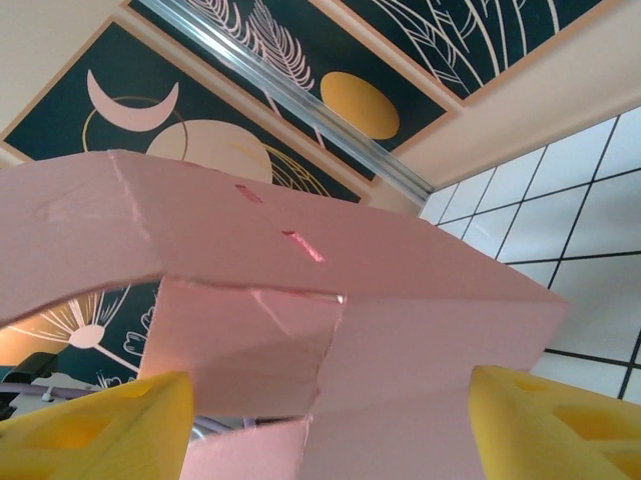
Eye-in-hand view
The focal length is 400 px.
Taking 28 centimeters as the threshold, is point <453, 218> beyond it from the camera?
yes
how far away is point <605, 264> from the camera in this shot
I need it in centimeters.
The camera is 35.2 centimeters from point <605, 264>.
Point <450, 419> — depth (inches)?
Around 6.2 inches.
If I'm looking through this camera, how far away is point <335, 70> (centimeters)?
About 72.2 centimeters from the camera.
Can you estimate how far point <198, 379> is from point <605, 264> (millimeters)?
I get 384 millimeters.
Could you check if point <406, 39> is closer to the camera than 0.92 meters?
yes
